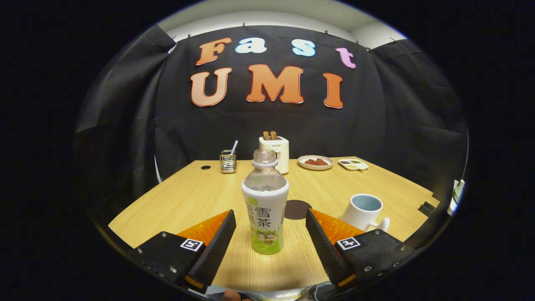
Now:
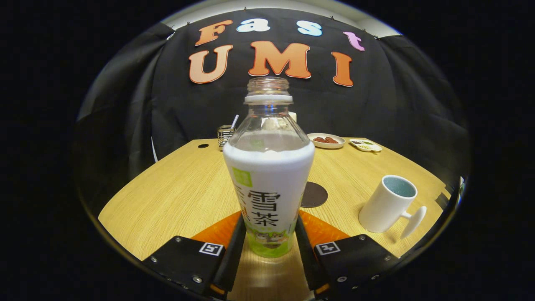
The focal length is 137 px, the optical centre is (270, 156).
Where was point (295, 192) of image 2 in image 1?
[279, 207]
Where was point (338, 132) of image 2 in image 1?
[328, 153]
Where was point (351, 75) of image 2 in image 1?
[341, 96]
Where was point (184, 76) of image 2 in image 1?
[186, 96]
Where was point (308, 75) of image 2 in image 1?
[301, 100]
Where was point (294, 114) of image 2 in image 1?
[286, 141]
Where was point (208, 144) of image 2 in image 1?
[210, 166]
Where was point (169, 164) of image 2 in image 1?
[176, 183]
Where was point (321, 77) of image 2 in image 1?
[312, 100]
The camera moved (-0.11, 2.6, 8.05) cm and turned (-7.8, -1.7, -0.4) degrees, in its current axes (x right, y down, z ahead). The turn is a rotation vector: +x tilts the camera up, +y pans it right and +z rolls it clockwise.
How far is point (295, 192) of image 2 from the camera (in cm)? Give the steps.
Match in image 1: (279, 207)
Lens distortion: too large to triangulate
Depth by eye ≈ 8.7 cm
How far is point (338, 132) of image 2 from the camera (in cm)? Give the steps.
Match in image 1: (328, 153)
Lens distortion: too large to triangulate
Depth by eye ≈ 78.8 cm
